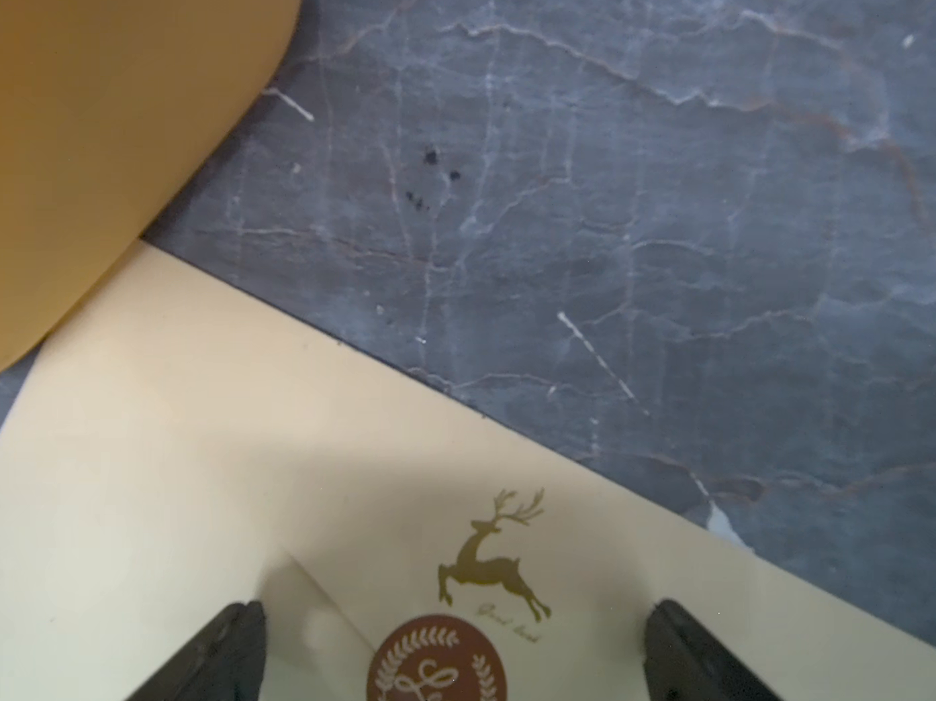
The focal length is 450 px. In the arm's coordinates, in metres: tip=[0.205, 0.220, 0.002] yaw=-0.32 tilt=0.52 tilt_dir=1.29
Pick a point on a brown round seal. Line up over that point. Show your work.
Brown round seal: at (436, 677)
Spot straight below the gripper: (456, 618)
Gap right in the picture: about -0.003 m
Gap up in the picture: about -0.012 m
Picture right, in the arm's axes = (cos(yaw), sin(yaw)) = (cos(-0.32), sin(-0.32)) = (0.949, -0.315)
Picture up, in the arm's axes = (-sin(yaw), cos(yaw)) = (0.315, 0.949)
Move = gap right * picture right + gap up * picture up = -0.003 * (0.949, -0.315) + (-0.012) * (0.315, 0.949) = (-0.007, -0.010) m
Goal = tip + move = (0.205, 0.220) + (-0.007, -0.010) = (0.198, 0.210) m
Length of the move = sqrt((-0.007)^2 + (-0.010)^2) = 0.012 m
Lined up before the move (within 0.02 m)? 0.012 < 0.02, so yes
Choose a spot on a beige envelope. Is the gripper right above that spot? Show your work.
Beige envelope: at (217, 461)
Spot straight below the gripper: (456, 618)
Gap right in the picture: about -0.054 m
Gap up in the picture: about 0.032 m
Picture right, in the arm's axes = (cos(yaw), sin(yaw)) = (cos(-0.32), sin(-0.32)) = (0.949, -0.315)
Picture up, in the arm's axes = (-sin(yaw), cos(yaw)) = (0.315, 0.949)
Move = gap right * picture right + gap up * picture up = -0.054 * (0.949, -0.315) + 0.032 * (0.315, 0.949) = (-0.041, 0.047) m
Goal = tip + move = (0.205, 0.220) + (-0.041, 0.047) = (0.164, 0.267) m
Length of the move = sqrt((-0.041)^2 + 0.047^2) = 0.062 m
Lined up (within 0.02 m)? 0.062 >= 0.02, so no
